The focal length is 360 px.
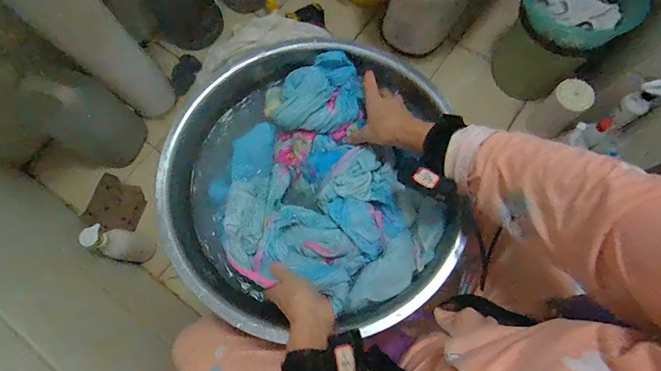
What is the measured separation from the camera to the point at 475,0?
1119mm

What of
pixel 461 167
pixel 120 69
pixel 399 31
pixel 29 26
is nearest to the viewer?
pixel 461 167

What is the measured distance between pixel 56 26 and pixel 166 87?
328mm

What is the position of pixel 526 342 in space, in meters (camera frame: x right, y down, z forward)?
(0.173, 0.139, 0.320)

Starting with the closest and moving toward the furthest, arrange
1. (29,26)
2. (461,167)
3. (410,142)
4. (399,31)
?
(461,167) → (410,142) → (29,26) → (399,31)

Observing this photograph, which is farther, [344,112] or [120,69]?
[120,69]

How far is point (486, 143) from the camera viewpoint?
1.323ft

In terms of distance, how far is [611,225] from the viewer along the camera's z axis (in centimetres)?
28.4

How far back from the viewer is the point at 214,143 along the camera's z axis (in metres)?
0.60

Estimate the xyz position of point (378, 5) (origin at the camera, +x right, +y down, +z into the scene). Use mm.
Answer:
(171, -639, 1286)

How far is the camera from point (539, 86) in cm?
109.6

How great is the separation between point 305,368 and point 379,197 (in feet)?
0.82

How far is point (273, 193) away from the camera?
58.3 centimetres

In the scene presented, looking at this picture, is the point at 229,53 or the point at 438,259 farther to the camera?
the point at 229,53

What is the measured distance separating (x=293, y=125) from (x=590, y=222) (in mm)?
424

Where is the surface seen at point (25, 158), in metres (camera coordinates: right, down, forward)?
(-0.895, -0.081, 1.067)

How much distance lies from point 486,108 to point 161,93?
1141 mm

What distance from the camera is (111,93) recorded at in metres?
1.16

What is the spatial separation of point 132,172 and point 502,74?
50.52 inches

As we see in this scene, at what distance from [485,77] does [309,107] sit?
901mm

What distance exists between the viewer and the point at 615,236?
0.28 metres

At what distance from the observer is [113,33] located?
3.590 ft

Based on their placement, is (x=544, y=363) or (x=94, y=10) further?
(x=94, y=10)
